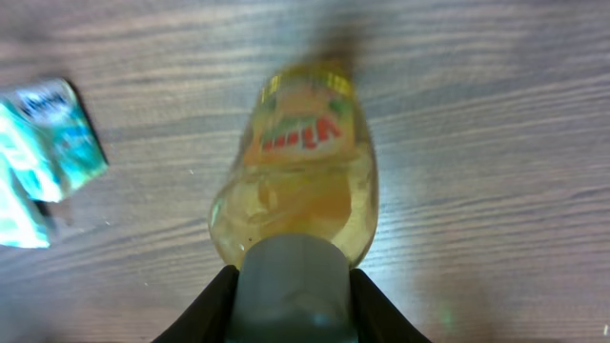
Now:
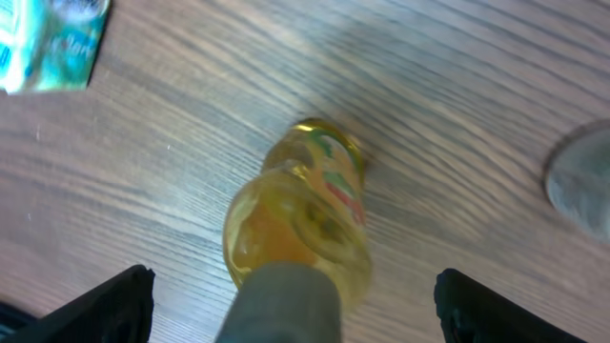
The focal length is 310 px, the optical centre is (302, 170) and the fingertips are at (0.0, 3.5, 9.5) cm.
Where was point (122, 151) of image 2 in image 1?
[164, 197]
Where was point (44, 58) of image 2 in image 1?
[59, 162]
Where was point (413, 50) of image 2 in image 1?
out of view
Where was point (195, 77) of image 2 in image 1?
[169, 103]
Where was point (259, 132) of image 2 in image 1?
[247, 112]
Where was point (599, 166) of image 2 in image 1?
out of view
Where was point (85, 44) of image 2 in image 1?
[79, 133]
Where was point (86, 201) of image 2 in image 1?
[169, 250]
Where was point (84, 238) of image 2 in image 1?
[189, 279]
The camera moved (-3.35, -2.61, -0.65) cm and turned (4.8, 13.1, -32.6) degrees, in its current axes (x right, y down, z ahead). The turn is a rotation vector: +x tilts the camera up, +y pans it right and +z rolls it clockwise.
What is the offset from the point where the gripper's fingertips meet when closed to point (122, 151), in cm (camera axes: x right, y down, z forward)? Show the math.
Match in image 1: (164, 197)
Lens distortion: small
Without the rotation = (164, 197) rotated by (-4.8, -13.1, 32.6) degrees = (72, 116)
Shift in x = 72 − 122 = -50 px
Pixels from centre = 72 − 302 = -230 px
Depth = (focal length × move right − pixels from centre × move ahead) ÷ shift = (310 × (-3.35) − (-230) × (-0.65)) ÷ (-50) = (-1038.5 − 149.5) ÷ (-50) = -1188 ÷ (-50) = 23.8 cm
Right of the camera = (x − centre x) × depth ÷ focal length = (122 − 302) × 23.8 ÷ 310 = -13.8 cm
Down from the camera = (y − centre y) × depth ÷ focal length = (151 − 170) × 23.8 ÷ 310 = -1.5 cm
Offset = (right, down, depth) − fingertips = (-13.8, -1.5, 23.8) − (0.0, 3.5, 9.5) = (-13.8, -5.0, 14.3) cm
If I closed now, would that point be between the fingertips? no
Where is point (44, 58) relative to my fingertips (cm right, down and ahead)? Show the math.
Match in image 1: (59, 162)
Lens distortion: small
Without the rotation = (59, 162) rotated by (-4.8, -13.1, 32.6) degrees = (-23, 8)
Shift in x = -23 − 44 = -67 px
Pixels from centre = -23 − 302 = -325 px
Depth = (focal length × move right − pixels from centre × move ahead) ÷ shift = (310 × (-3.35) − (-325) × (-0.65)) ÷ (-67) = (-1038.5 − 211.25) ÷ (-67) = -1249.75 ÷ (-67) = 18.7 cm
Right of the camera ≈ -15.8 cm
Down from the camera ≈ -6.8 cm
Offset = (right, down, depth) − fingertips = (-15.8, -6.8, 18.7) − (0.0, 3.5, 9.5) = (-15.8, -10.3, 9.2) cm
If I closed now, would that point be between the fingertips? no
